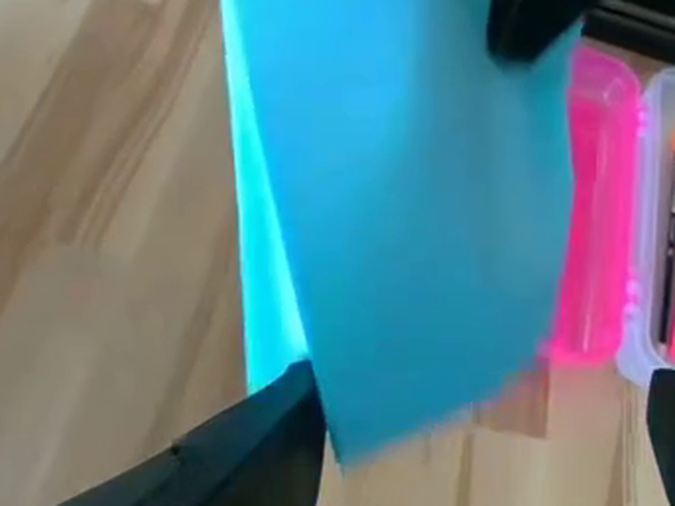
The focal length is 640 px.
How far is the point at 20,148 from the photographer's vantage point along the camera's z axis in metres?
0.364

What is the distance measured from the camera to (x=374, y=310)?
100mm

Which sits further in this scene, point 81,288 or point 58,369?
point 81,288

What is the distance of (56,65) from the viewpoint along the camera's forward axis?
39.3cm

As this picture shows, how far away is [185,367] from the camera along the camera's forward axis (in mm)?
315

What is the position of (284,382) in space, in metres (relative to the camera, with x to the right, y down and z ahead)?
(-0.008, 0.020, 0.099)

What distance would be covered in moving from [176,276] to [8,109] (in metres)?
0.133

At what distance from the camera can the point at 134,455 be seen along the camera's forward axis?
294 millimetres

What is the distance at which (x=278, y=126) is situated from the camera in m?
0.095

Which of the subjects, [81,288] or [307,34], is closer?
[307,34]

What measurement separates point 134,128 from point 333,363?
1.014ft

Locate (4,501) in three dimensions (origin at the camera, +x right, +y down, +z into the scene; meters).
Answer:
(-0.135, 0.103, 0.281)

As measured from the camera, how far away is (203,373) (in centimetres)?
31.5

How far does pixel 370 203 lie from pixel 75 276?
0.269m

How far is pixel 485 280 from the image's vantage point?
0.325ft

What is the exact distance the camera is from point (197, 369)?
31.5 centimetres

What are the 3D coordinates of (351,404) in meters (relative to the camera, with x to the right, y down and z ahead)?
(0.003, 0.025, 0.104)

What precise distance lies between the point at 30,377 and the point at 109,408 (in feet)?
0.122

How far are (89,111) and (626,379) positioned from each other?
0.333 meters

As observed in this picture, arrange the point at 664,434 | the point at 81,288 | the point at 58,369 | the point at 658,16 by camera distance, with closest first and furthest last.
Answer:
the point at 664,434 → the point at 58,369 → the point at 81,288 → the point at 658,16

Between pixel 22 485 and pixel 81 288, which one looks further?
pixel 81 288

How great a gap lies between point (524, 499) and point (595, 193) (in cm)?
19.6

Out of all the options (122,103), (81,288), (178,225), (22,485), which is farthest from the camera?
(122,103)
